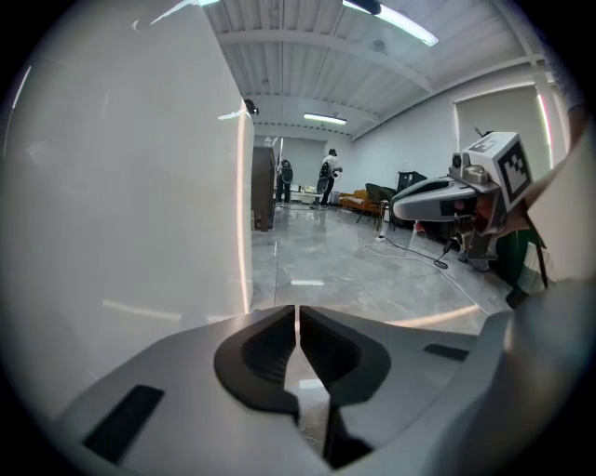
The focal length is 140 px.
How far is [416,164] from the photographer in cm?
226.5

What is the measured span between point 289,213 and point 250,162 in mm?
2211

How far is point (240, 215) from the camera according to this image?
0.313 metres

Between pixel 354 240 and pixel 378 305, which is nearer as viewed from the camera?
pixel 378 305

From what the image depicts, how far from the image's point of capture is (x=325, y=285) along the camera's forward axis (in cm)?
61.0

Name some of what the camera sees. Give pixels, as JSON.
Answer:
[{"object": "tub wall", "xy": [122, 178]}]

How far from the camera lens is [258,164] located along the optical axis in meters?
1.118

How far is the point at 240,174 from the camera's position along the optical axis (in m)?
0.279

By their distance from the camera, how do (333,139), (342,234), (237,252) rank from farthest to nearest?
(333,139) → (342,234) → (237,252)

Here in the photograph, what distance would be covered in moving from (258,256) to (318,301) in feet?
1.552

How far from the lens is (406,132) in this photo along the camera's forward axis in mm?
2338

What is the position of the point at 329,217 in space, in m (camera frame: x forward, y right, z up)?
(2.540, 0.611, 0.374)

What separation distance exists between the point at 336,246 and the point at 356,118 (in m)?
4.510

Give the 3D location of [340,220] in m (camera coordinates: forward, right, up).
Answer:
(2.300, 0.747, 0.279)

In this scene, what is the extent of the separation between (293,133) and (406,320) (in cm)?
581.5

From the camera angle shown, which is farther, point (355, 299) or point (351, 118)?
point (351, 118)

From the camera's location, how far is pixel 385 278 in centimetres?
68.2

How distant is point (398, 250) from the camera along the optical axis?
44.27 inches
